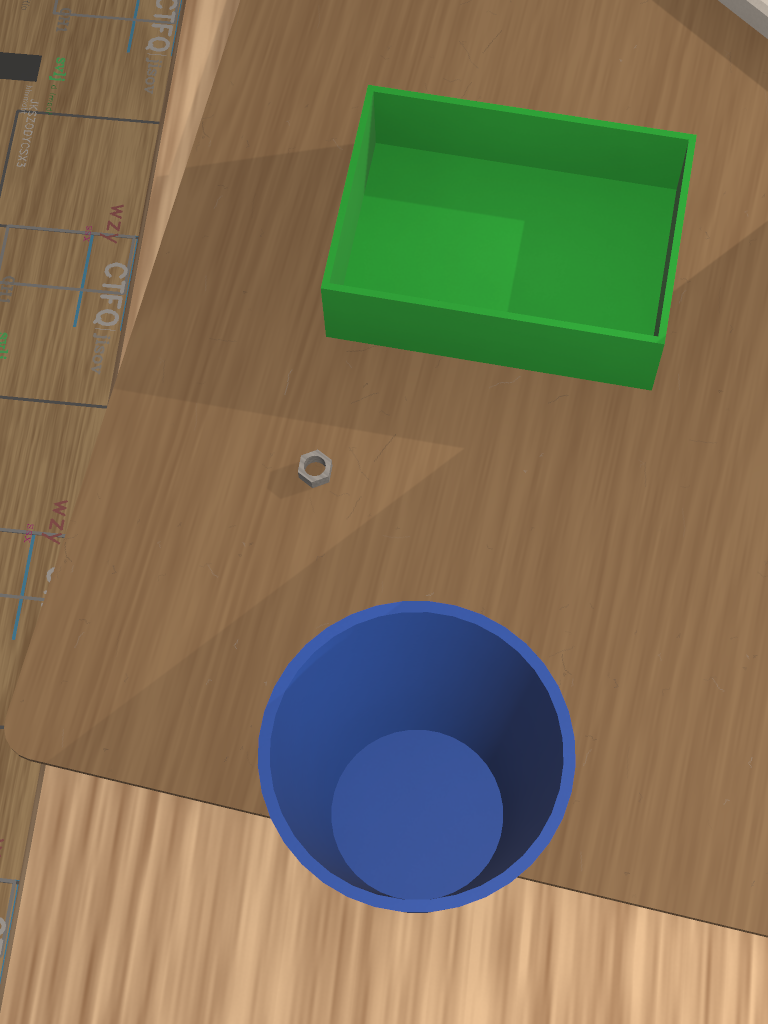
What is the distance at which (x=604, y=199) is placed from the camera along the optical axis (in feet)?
1.94

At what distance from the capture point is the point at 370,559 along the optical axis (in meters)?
0.55

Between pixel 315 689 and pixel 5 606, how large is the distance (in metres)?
1.06

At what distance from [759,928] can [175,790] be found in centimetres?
17.1

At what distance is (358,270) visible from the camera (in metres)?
0.58

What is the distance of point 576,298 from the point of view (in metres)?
0.58

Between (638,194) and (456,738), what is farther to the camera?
(638,194)

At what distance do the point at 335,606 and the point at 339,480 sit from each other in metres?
0.04

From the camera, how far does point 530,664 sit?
456mm

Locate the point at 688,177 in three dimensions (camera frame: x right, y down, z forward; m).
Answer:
(0.094, -0.103, 0.559)

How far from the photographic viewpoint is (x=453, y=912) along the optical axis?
0.51m

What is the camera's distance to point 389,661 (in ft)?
1.59

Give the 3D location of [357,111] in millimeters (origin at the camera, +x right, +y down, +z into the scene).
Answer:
(-9, -135, 608)

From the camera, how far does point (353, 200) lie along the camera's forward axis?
57.0 centimetres

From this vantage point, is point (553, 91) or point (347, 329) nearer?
point (347, 329)

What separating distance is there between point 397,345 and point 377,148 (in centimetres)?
7.3

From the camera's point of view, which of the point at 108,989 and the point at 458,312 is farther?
the point at 458,312
